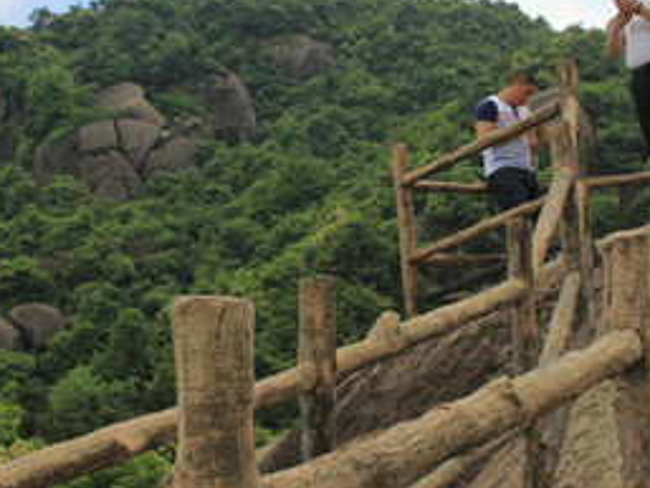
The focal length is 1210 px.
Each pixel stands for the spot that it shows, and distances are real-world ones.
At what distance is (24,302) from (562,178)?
109ft

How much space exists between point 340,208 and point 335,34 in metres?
25.7

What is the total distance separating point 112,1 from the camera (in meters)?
62.6

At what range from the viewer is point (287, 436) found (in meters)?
5.84

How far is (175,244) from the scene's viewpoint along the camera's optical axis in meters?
39.4

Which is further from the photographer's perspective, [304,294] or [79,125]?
[79,125]

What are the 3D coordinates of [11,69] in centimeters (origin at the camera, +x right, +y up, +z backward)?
(-1353, 751, -5060)

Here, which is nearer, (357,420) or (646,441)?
(646,441)

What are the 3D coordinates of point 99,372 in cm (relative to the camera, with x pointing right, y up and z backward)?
(-577, -330, -3075)

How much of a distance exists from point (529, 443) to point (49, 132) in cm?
4475

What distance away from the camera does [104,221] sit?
41690 mm

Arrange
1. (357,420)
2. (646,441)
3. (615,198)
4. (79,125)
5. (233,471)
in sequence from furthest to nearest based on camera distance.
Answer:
(79,125) > (615,198) > (357,420) > (646,441) > (233,471)

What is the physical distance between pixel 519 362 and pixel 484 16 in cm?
5476

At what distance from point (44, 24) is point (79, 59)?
257 inches

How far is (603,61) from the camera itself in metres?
37.0

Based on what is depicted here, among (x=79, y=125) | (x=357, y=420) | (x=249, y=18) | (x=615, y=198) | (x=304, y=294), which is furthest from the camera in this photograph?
(x=249, y=18)

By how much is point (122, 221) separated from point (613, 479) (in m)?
38.0

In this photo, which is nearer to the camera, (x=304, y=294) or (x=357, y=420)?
(x=304, y=294)

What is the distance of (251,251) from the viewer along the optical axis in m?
37.9

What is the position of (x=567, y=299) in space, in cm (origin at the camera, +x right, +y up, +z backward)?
(103, -23, -540)

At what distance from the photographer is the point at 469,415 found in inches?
91.1

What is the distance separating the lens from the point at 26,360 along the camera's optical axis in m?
31.9

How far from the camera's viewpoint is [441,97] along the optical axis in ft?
157
